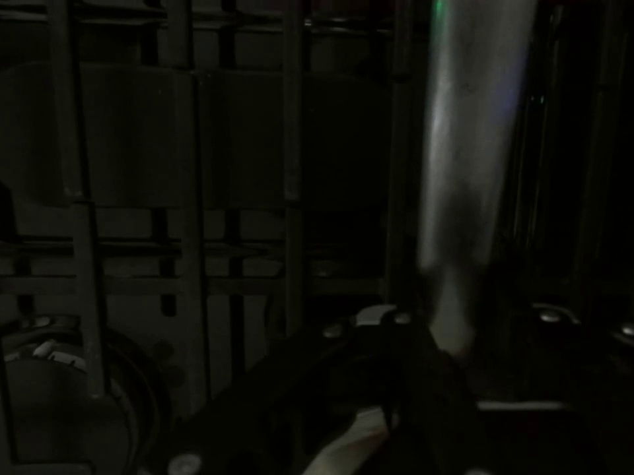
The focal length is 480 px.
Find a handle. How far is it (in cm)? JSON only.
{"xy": [473, 132], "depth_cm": 13.3}
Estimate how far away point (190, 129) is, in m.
0.225
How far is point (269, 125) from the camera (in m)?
0.254
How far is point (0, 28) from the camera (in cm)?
26.9
